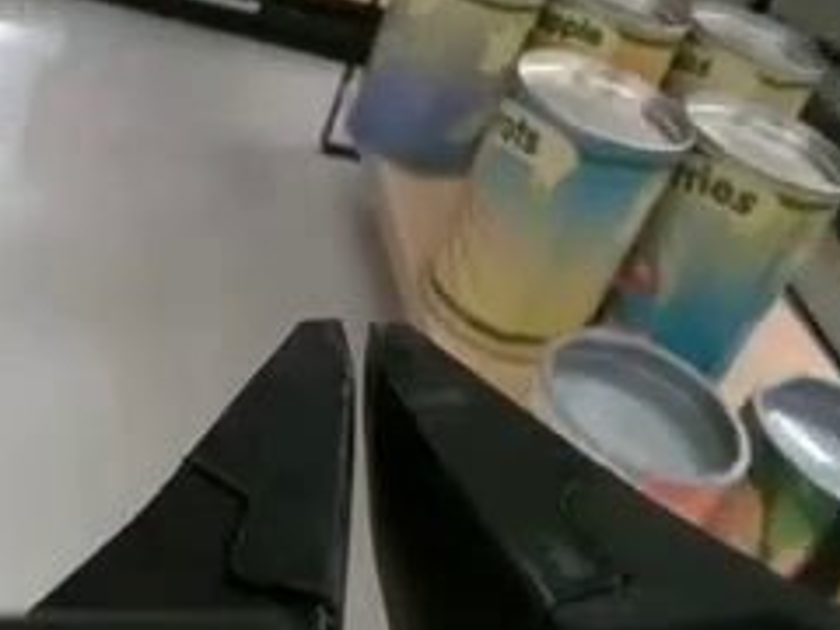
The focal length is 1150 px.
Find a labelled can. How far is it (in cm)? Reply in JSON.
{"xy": [593, 138], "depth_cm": 38.1}
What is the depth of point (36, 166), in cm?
53.5
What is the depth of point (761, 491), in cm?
33.3
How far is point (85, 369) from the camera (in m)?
0.430
